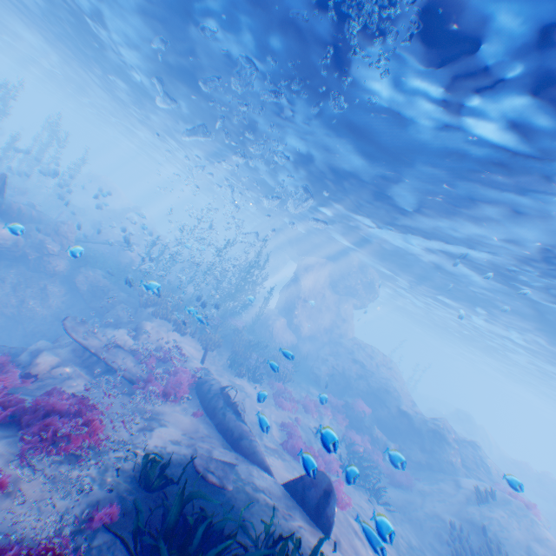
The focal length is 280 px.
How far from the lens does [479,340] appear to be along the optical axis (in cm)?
3344

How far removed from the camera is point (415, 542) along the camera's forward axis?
1131 centimetres

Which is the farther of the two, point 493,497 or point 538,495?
point 538,495

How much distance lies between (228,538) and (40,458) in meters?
3.57

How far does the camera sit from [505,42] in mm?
5629

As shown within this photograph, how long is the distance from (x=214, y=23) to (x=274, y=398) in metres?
17.5

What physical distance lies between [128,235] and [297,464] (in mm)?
14508

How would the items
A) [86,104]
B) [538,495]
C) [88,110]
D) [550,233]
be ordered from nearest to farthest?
[550,233], [538,495], [86,104], [88,110]

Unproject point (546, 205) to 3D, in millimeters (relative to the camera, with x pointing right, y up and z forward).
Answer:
(8526, 2308, 8844)

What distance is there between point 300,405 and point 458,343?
38.4m

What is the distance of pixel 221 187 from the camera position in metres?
37.6

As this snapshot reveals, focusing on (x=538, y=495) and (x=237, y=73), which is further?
(x=538, y=495)

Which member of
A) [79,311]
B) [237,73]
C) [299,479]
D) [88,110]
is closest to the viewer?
[299,479]

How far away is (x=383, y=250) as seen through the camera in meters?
22.6

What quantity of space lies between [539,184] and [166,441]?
503 inches

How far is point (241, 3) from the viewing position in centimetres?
844

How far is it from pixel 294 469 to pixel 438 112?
12.6 m

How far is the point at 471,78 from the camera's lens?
6637 mm

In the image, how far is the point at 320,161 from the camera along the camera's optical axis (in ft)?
48.5

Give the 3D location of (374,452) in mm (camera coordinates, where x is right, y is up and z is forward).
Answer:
(5858, -10534, 16812)

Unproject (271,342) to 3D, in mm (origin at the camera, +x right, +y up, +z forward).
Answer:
(-575, -5708, 24516)

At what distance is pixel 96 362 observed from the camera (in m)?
11.1

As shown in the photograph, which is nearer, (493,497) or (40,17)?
(493,497)
